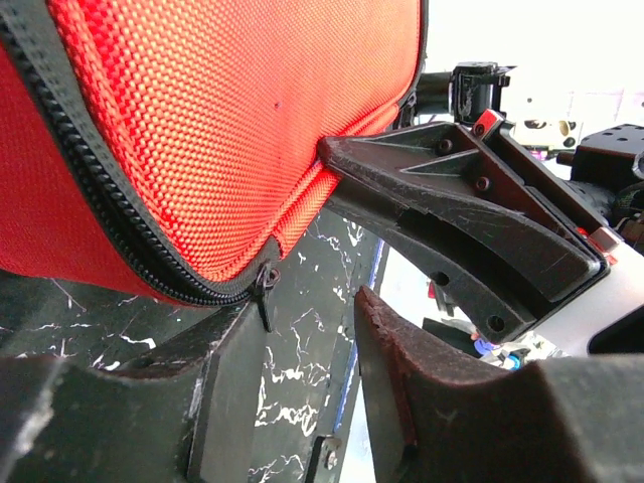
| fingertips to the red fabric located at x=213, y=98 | 8.3 centimeters |
